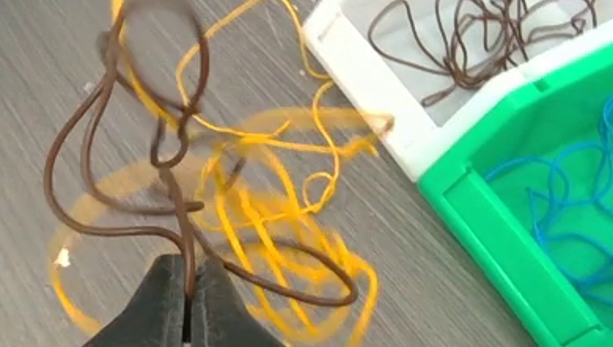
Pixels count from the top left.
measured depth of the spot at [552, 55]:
353 millimeters.
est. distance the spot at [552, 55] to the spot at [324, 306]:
168 millimeters.
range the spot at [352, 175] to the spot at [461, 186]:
71 millimeters.
